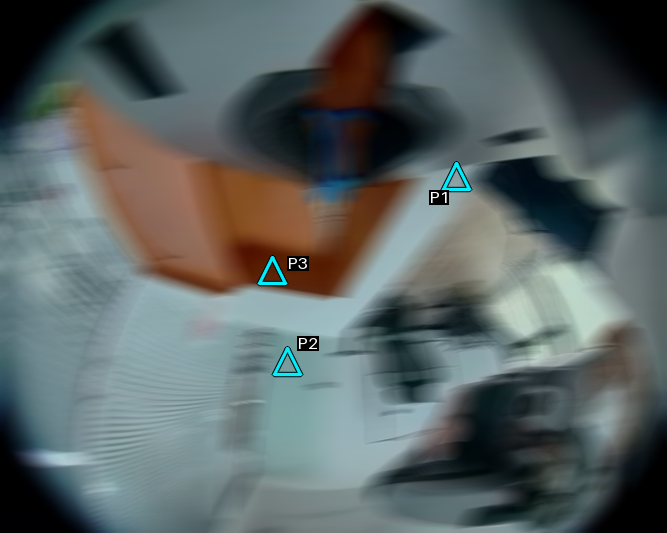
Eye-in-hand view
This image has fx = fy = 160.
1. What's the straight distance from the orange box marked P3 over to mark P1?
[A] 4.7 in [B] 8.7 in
[B]
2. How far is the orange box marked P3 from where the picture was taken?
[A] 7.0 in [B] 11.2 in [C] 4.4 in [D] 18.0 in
[A]
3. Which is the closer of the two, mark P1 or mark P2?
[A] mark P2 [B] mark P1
[B]
